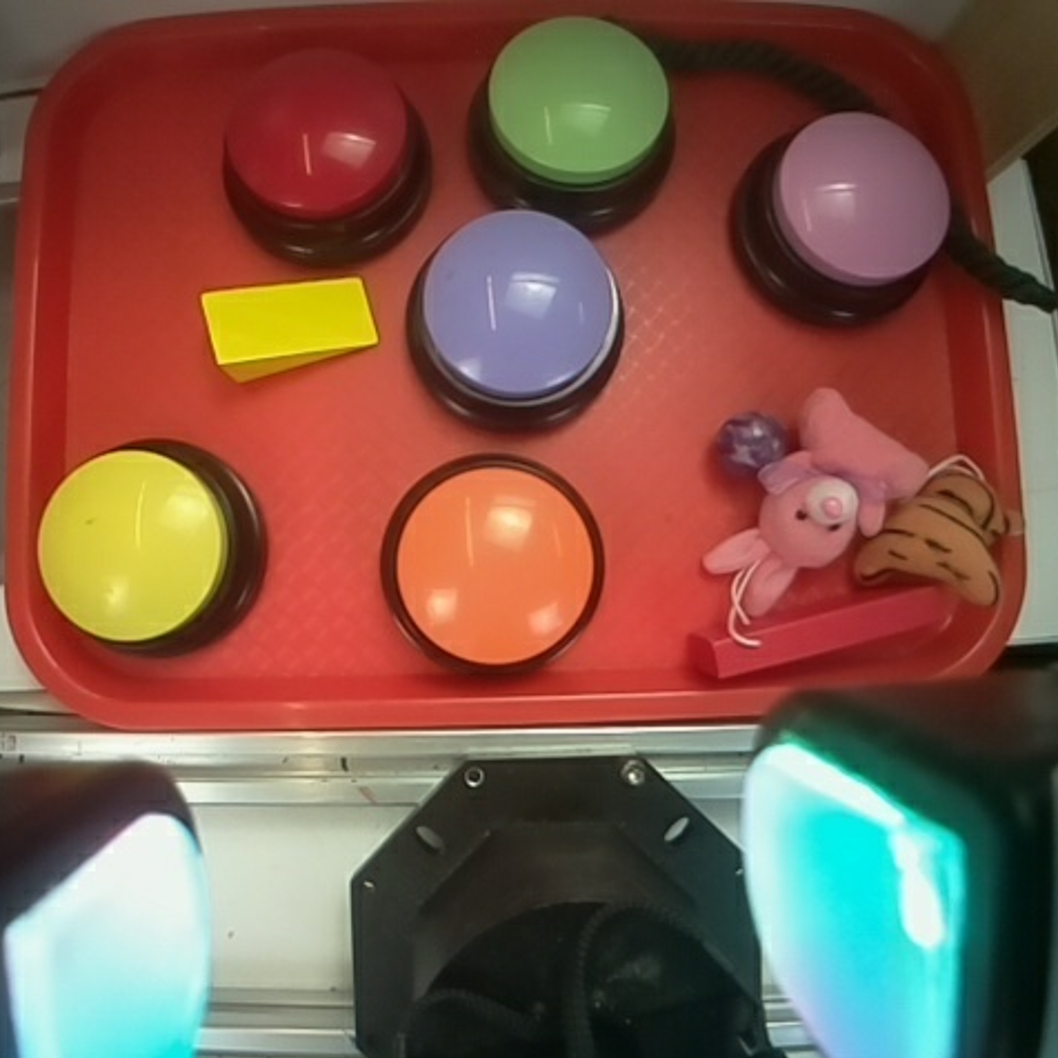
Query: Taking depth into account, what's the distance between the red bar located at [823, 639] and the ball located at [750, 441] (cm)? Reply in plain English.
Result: About 8.1 cm, straight-line.
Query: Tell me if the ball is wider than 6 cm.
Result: No.
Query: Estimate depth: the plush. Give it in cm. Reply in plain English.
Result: 27.4 cm, roughly.
